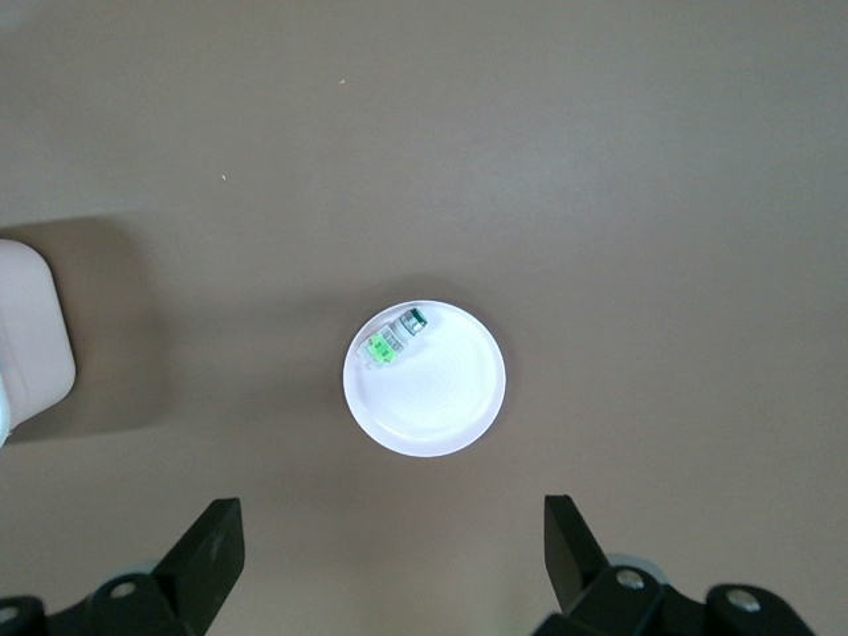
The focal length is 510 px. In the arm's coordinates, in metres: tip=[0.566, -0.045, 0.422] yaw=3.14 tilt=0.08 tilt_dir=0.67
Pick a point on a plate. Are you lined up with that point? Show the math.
Plate: pixel (425, 404)
Going straight down, the gripper lands at: (436, 312)
Offset right in the image ≈ -0.014 m
Offset up in the image ≈ -0.110 m
Image right, in the arm's axes = (cos(yaw), sin(yaw)) = (cos(3.14), sin(3.14)) = (-1.000, 0.002)
Image up, in the arm's axes = (-sin(yaw), cos(yaw)) = (-0.002, -1.000)
Move = offset right * image right + offset up * image up = -0.014 * (-1.000, 0.002) + (-0.110) * (-0.002, -1.000) = (0.014, 0.110) m
New position = tip + move = (0.566, -0.045) + (0.014, 0.110) = (0.580, 0.065) m
Distance to move = sqrt(0.014^2 + 0.110^2) = 0.111 m
Lined up (within 0.02 m)? 0.111 >= 0.02, so no
